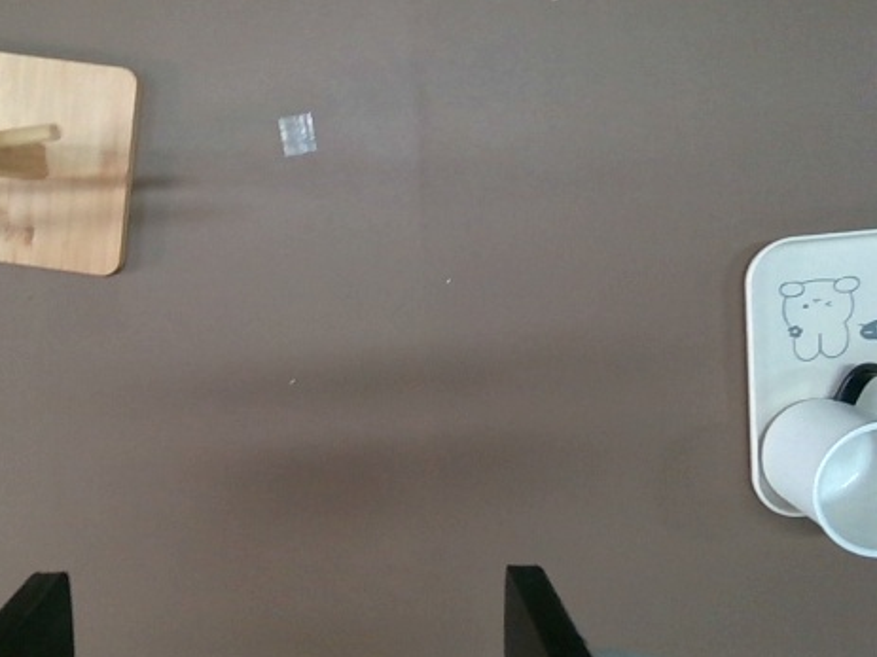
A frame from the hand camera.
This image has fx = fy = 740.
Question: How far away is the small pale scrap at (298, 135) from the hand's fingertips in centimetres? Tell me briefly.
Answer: That's about 44.3 cm.

